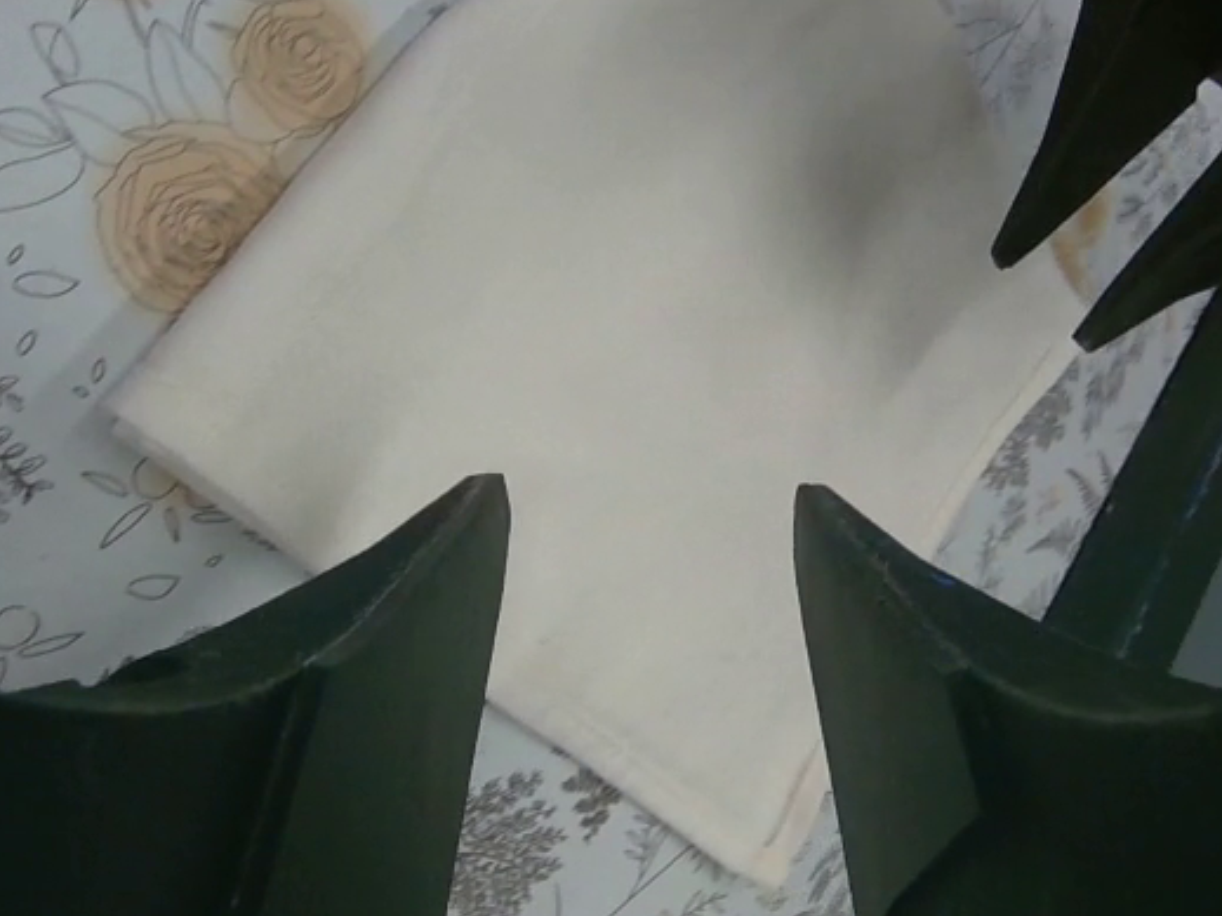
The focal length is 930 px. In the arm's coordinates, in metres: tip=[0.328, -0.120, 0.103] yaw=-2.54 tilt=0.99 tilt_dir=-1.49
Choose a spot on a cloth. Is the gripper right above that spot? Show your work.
Cloth: at (639, 250)
Where the gripper would land: (425, 444)
Offset right in the picture ≈ 0.061 m
Offset up in the picture ≈ 0.049 m
Picture right, in the arm's axes = (cos(yaw), sin(yaw)) = (cos(-2.54), sin(-2.54)) = (-0.824, -0.566)
Picture up, in the arm's axes = (-sin(yaw), cos(yaw)) = (0.566, -0.824)
Move = offset right * picture right + offset up * picture up = 0.061 * (-0.824, -0.566) + 0.049 * (0.566, -0.824) = (-0.023, -0.075) m
New position = tip + move = (0.328, -0.120) + (-0.023, -0.075) = (0.305, -0.195) m
Length of the move = sqrt((-0.023)^2 + (-0.075)^2) = 0.078 m
Lined up (within 0.02 m)? 0.078 >= 0.02, so no
